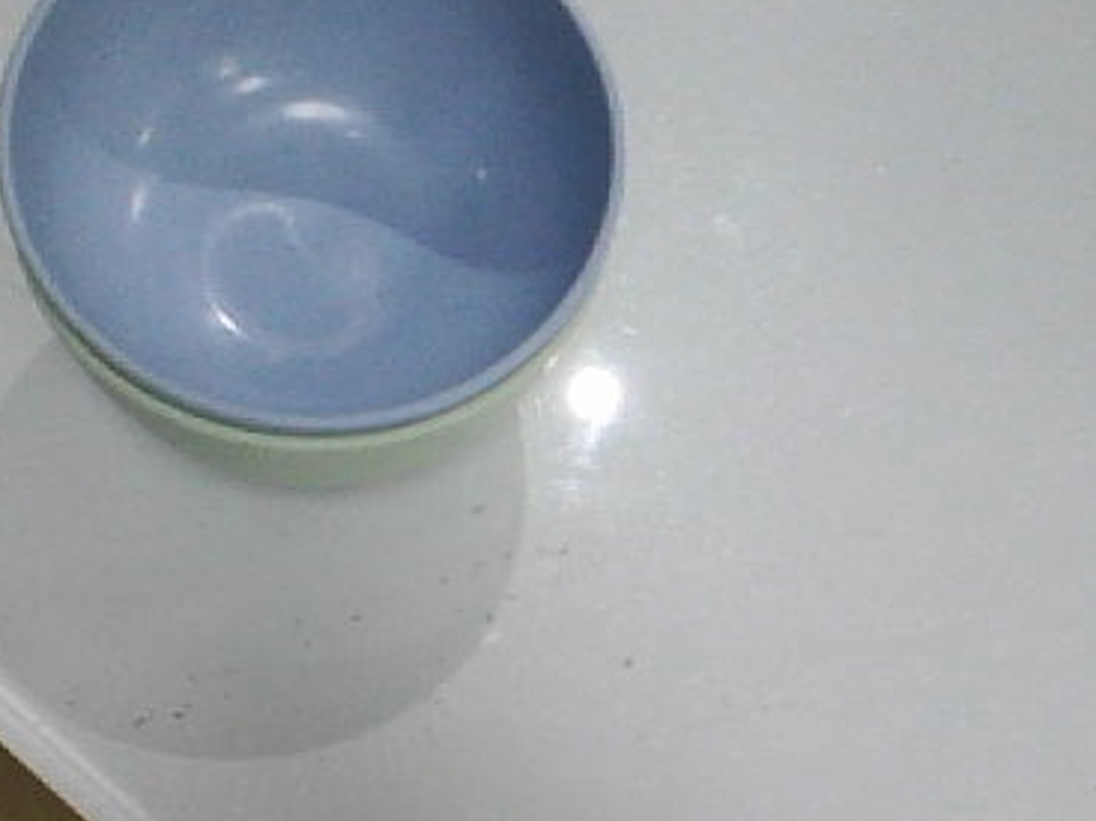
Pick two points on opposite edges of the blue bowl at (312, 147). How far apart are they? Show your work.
Actual span ≈ 13.3 cm
Opposite edges: (1, 176), (616, 176)
Span in the image = 616 − 1 = 615 px
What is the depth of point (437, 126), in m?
0.370
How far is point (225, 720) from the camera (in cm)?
34.3
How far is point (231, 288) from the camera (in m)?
0.370
